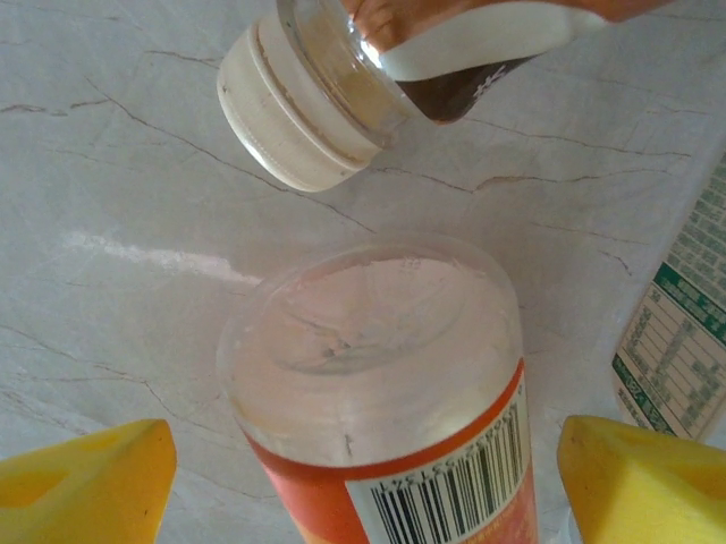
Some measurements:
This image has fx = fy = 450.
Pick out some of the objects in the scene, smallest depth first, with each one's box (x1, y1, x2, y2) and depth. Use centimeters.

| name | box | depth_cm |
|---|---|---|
| clear plastic bottle | [218, 0, 668, 192] | 7.2 |
| white green carton | [613, 154, 726, 440] | 9.0 |

